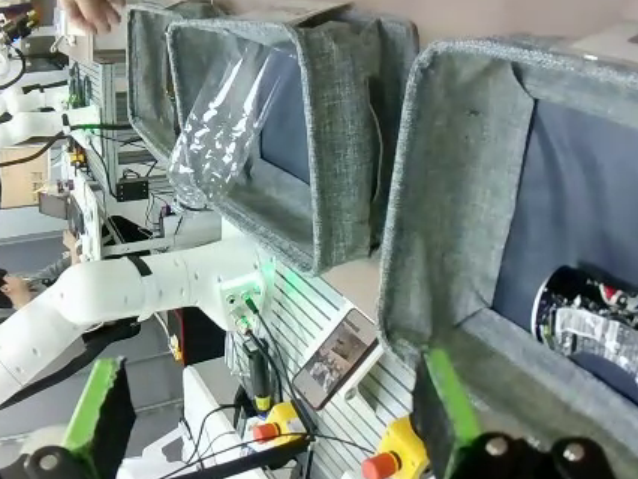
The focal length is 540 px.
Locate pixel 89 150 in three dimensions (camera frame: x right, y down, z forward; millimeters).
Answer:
(-1071, -414, 2340)

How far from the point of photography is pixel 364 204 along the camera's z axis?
45.4 cm

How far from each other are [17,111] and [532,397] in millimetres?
2417

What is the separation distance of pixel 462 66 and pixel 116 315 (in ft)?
2.587

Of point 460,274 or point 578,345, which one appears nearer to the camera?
point 578,345

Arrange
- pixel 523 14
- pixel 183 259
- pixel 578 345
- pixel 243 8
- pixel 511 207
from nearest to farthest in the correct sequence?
pixel 578 345 → pixel 523 14 → pixel 511 207 → pixel 243 8 → pixel 183 259

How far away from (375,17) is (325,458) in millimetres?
790

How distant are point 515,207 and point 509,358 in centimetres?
11.3

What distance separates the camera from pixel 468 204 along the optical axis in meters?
0.391

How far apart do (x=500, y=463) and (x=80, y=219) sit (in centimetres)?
301.8

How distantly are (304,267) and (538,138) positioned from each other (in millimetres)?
241

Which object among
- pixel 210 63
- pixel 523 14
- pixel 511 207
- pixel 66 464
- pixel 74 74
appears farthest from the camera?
pixel 74 74

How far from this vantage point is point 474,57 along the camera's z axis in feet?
1.037

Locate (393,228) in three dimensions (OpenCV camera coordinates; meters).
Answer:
(0.050, -0.007, 0.359)

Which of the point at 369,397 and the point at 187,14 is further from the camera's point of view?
the point at 369,397

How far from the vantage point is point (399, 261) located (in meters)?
0.376

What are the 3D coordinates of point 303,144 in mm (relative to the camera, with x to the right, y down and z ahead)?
(-17, -104, 586)

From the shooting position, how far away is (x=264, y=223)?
1.878 ft

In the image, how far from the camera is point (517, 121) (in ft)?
1.129

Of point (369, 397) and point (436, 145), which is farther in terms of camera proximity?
point (369, 397)

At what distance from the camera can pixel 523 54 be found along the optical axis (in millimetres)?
249

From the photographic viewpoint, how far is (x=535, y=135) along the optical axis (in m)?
0.338

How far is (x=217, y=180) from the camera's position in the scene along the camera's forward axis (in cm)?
62.6
